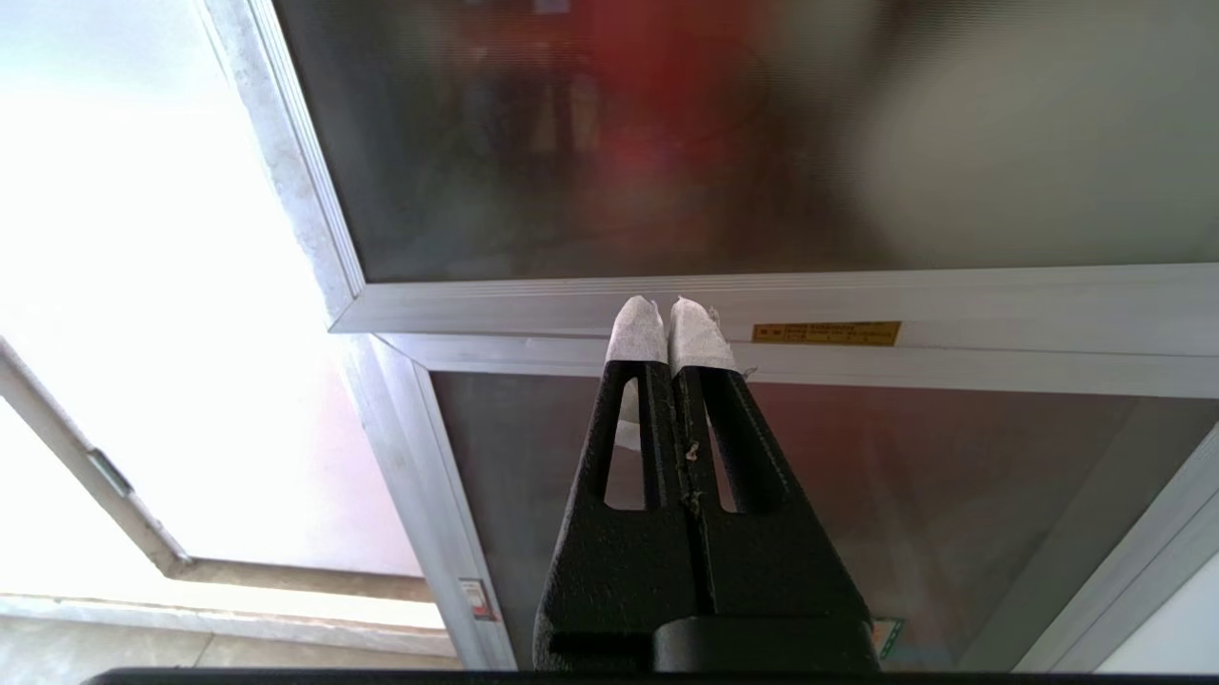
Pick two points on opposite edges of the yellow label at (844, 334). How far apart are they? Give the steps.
Physical size: about 8.8 cm
Opposite edges: (751, 336), (898, 333)
Apparent size = sqrt((898 - 751)^2 + (336 - 333)^2) = 147 px
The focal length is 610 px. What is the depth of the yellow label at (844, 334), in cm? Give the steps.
Distance from the camera = focal length * physical size / apparent size = 610 * 8.8 / 147 = 36.5 cm
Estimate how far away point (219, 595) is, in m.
1.123
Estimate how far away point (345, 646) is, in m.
1.168
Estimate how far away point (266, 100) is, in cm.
32.5
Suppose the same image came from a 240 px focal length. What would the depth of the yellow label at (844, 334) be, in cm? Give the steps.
Distance from the camera = focal length * physical size / apparent size = 240 * 8.8 / 147 = 14.4 cm
